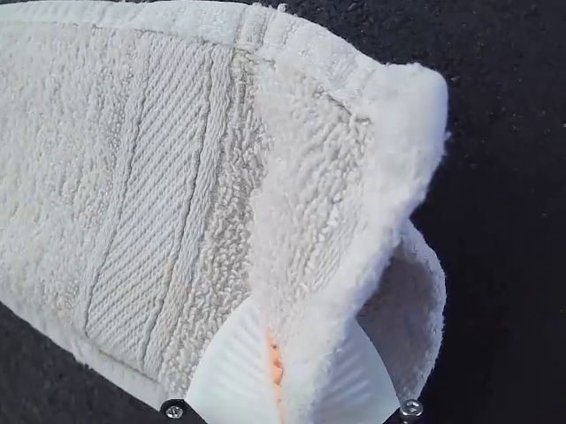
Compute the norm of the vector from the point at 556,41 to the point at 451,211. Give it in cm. 5.6 centimetres
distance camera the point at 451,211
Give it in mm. 110 millimetres
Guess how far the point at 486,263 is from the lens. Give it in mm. 108 millimetres
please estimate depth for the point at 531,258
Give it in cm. 10.4 centimetres
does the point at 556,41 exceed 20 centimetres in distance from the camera no
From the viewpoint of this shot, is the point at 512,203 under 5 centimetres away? no
